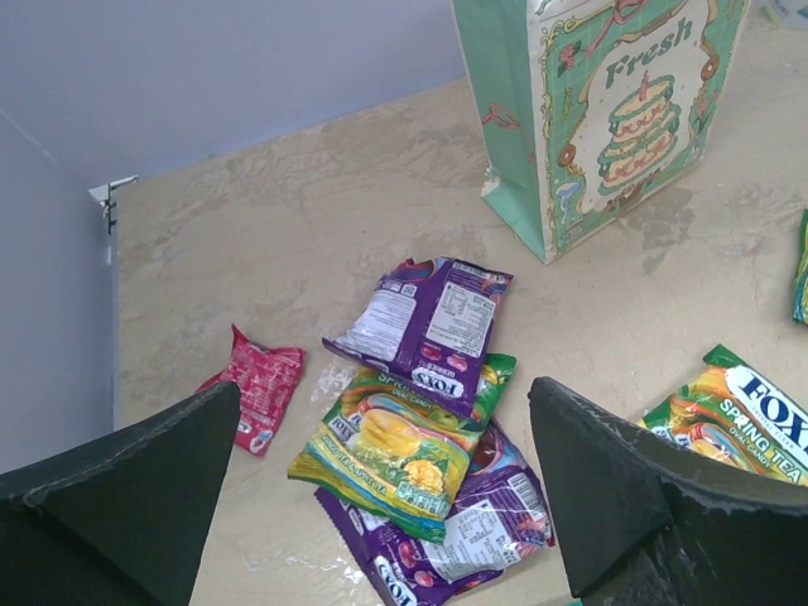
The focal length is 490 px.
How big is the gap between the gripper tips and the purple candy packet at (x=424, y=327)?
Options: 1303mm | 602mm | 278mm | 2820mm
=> 278mm
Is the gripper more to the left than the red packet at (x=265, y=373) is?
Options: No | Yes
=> No
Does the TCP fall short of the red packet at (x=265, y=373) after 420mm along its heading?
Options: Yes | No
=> No
